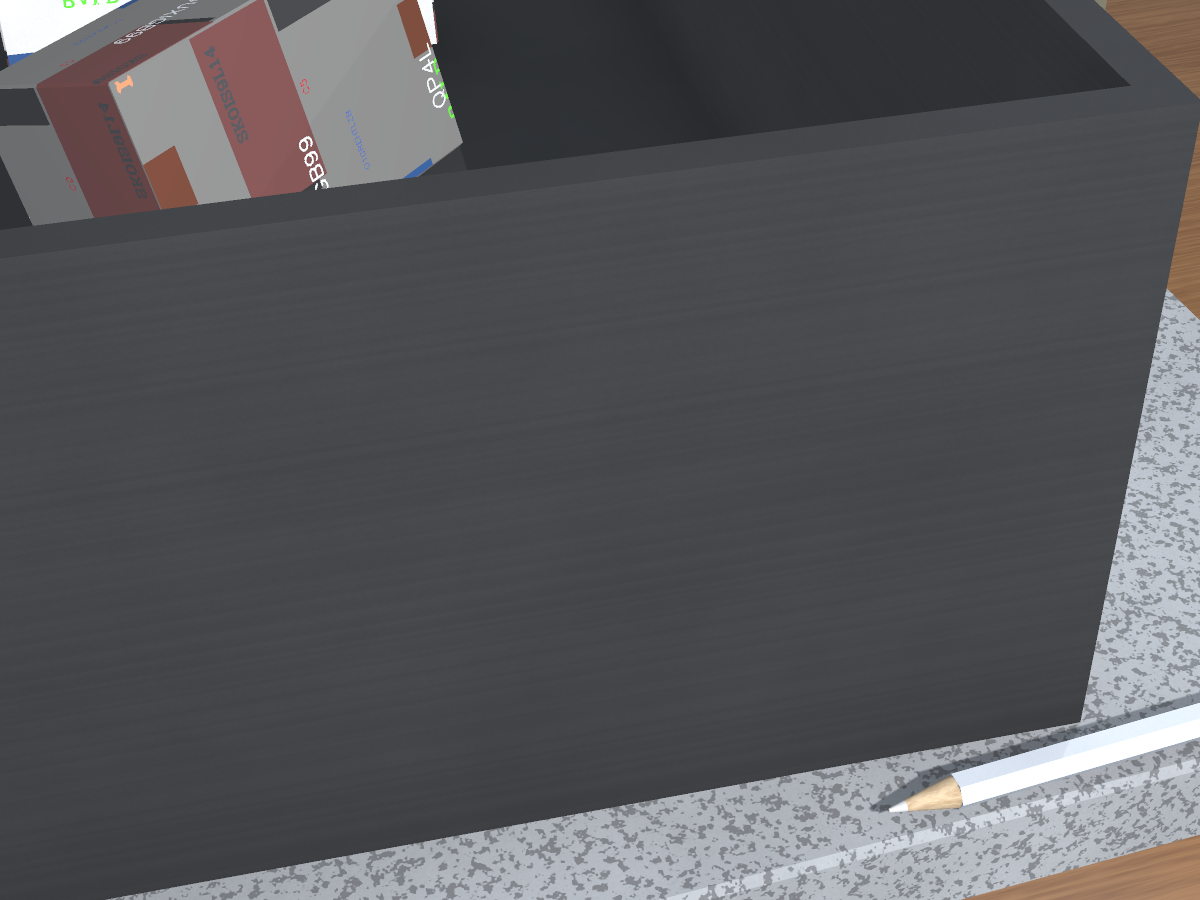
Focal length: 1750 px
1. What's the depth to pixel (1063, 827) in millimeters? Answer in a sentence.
Its depth is about 423 millimetres.
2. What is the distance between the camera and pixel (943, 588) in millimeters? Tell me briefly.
Close to 397 millimetres.
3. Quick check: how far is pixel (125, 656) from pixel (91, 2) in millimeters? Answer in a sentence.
I'd say 404 millimetres.
